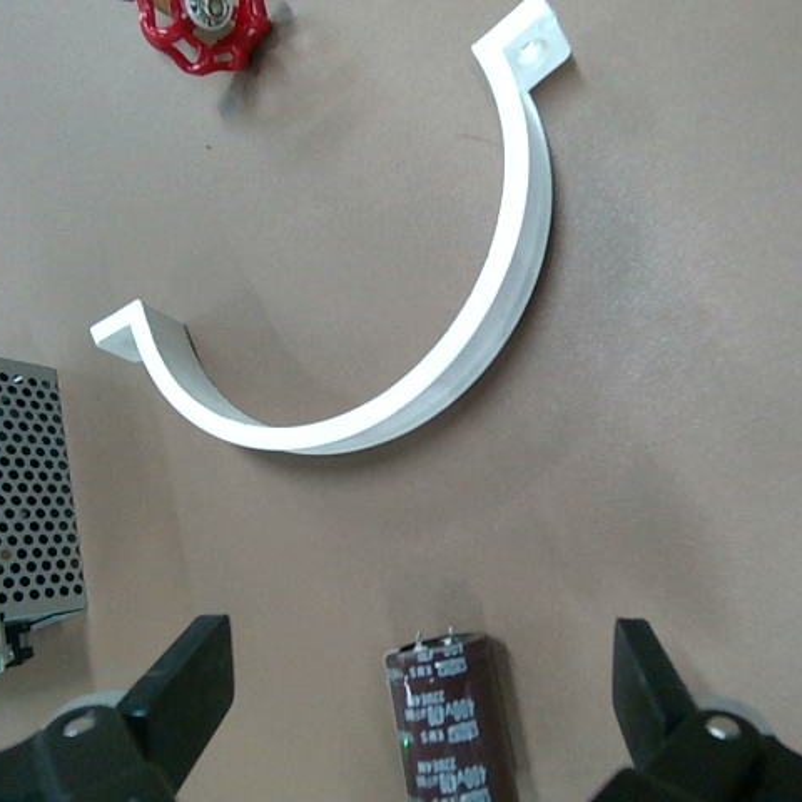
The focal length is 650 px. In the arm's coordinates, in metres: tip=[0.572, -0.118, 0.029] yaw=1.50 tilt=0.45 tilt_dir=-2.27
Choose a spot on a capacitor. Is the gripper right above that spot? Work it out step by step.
Capacitor: at (455, 751)
Going straight down, the gripper lands at: (435, 646)
Gap right in the image: about 0.006 m
Gap up in the image: about -0.025 m
Image right, in the arm's axes = (cos(yaw), sin(yaw)) = (cos(1.50), sin(1.50)) = (0.071, 0.997)
Image up, in the arm's axes = (-sin(yaw), cos(yaw)) = (-0.997, 0.071)
Move = gap right * image right + gap up * image up = 0.006 * (0.071, 0.997) + (-0.025) * (-0.997, 0.071) = (0.025, 0.004) m
New position = tip + move = (0.572, -0.118) + (0.025, 0.004) = (0.597, -0.114) m
Length of the move = sqrt(0.025^2 + 0.004^2) = 0.025 m
Lined up (within 0.02 m)? 0.025 >= 0.02, so no
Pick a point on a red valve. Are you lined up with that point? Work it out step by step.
Red valve: at (211, 34)
Going straight down, the gripper lands at: (435, 646)
Gap right in the image: about -0.094 m
Gap up in the image: about 0.217 m
Image right, in the arm's axes = (cos(yaw), sin(yaw)) = (cos(1.50), sin(1.50)) = (0.071, 0.997)
Image up, in the arm's axes = (-sin(yaw), cos(yaw)) = (-0.997, 0.071)
Move = gap right * image right + gap up * image up = -0.094 * (0.071, 0.997) + 0.217 * (-0.997, 0.071) = (-0.223, -0.078) m
New position = tip + move = (0.572, -0.118) + (-0.223, -0.078) = (0.349, -0.196) m
Length of the move = sqrt((-0.223)^2 + (-0.078)^2) = 0.236 m
Lined up (within 0.02 m)? 0.236 >= 0.02, so no
